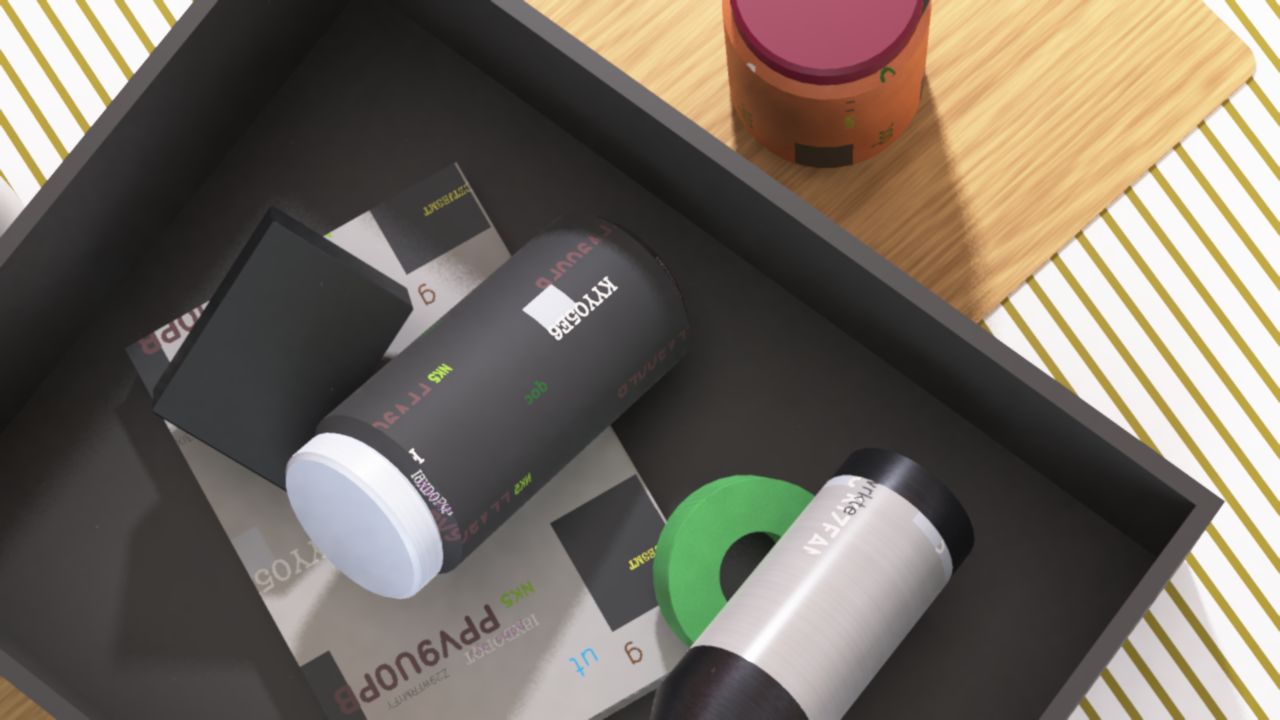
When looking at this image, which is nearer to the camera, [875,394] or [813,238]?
[813,238]

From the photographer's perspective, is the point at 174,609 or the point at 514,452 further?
the point at 174,609

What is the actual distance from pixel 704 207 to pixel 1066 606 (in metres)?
0.20

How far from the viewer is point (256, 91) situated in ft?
4.08

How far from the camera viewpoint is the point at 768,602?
1103 millimetres

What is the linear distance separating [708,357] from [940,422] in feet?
0.30

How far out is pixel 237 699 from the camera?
3.973 feet

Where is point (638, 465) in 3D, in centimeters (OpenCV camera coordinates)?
(-0.1, 4.0, 122.3)

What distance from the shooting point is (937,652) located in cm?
120.0

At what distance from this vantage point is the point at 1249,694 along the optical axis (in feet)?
3.92

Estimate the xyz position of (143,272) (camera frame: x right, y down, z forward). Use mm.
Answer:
(-194, -34, 1250)

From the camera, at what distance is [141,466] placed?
123.3 cm

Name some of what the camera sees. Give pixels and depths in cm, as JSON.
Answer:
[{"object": "box", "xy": [280, 346], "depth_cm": 116.1}]

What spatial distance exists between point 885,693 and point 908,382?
12.0 centimetres

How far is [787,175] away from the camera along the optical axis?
1.25 m

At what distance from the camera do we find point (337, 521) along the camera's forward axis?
1.13 meters

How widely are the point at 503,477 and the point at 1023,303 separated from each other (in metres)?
0.23
